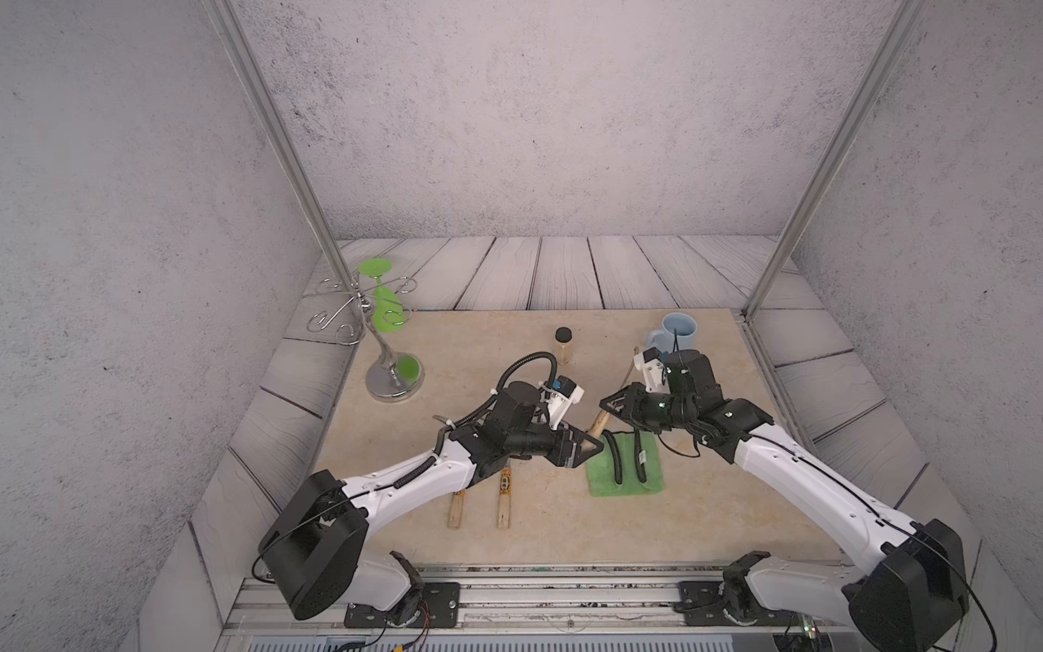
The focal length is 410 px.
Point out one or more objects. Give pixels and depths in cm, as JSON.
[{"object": "silver metal glass rack", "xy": [391, 376], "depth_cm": 107.0}, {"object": "small jar black lid", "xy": [563, 334], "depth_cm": 105.5}]
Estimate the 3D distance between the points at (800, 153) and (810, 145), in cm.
2.1
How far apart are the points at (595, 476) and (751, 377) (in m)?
0.530
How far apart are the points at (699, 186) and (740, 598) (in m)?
0.843
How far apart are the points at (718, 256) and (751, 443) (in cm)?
74.6
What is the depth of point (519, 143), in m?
0.905
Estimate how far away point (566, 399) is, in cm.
71.8
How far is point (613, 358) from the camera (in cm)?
113.9
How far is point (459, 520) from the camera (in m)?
0.838
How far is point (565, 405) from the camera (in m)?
0.719
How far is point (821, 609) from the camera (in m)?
0.520
